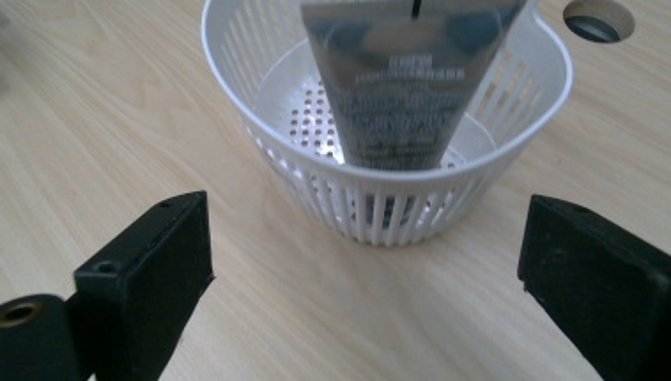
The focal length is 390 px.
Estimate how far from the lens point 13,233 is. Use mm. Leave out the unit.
241
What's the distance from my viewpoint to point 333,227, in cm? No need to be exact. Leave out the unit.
22
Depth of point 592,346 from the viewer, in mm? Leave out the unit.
76
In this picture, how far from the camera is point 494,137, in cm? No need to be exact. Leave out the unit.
21
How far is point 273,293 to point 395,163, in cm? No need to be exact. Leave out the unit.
11
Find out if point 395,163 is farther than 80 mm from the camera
Yes.
